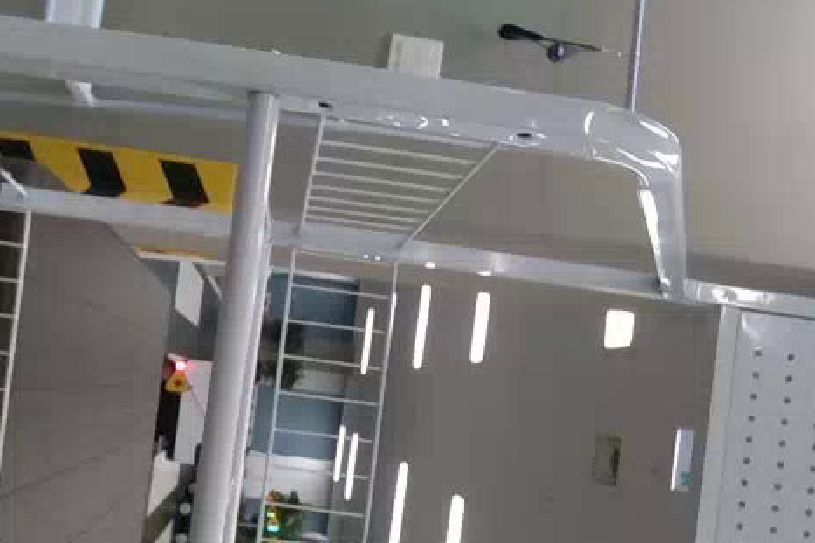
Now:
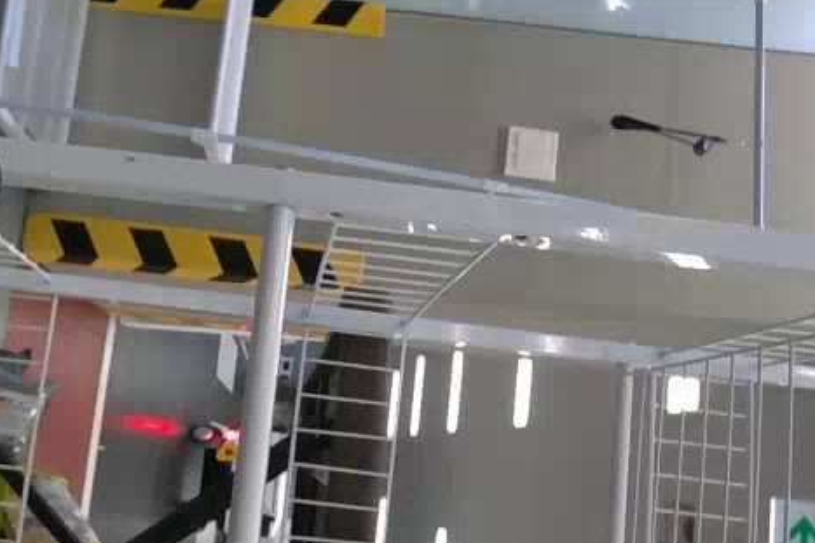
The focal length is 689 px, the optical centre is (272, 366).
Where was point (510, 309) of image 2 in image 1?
[484, 242]
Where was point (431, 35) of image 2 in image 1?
out of view
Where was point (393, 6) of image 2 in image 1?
out of view
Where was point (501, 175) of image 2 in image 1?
hidden
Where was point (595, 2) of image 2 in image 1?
out of view
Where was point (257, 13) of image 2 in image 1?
out of view
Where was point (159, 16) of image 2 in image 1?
out of view
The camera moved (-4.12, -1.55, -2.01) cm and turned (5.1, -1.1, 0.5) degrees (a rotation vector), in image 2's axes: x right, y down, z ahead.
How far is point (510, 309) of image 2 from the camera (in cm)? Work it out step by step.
Same point in image 1: (484, 242)
Lens distortion: small
Corrected for the turn = (484, 242) rotated by (-5.1, 1.1, -0.5) degrees = (495, 302)
Disparity in x = 495 - 510 = -15 px
Pixels from centre = 495 - 272 = 223 px
Depth = (focal length · move right - pixels from centre · move ahead) / disparity = (689 · (-4.12) - 223 · (-2.01)) / (-15) = (-2838.68 - (-448.23)) / (-15) = -2390.45 / (-15) = 159.4 cm
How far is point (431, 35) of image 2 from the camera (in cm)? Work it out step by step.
Same point in image 1: out of view, so can't triangulate
Depth ≈ 163.1 cm
